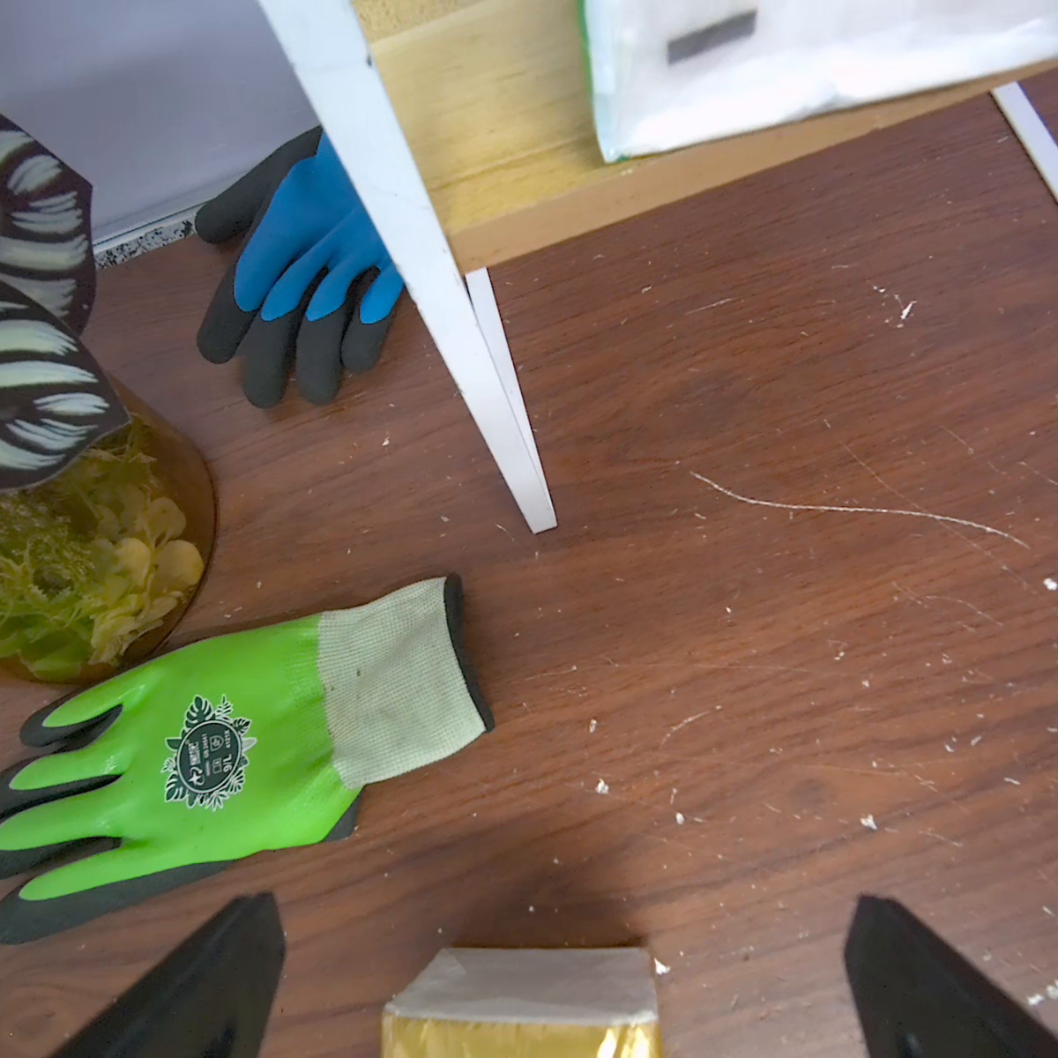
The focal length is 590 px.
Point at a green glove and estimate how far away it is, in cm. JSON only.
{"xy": [217, 758], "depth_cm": 25.6}
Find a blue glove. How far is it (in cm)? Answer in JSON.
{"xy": [311, 288], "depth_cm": 30.3}
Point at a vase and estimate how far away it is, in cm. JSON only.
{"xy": [40, 585], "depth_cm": 22.7}
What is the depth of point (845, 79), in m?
0.109
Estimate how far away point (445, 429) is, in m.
0.298
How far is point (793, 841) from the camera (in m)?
0.234
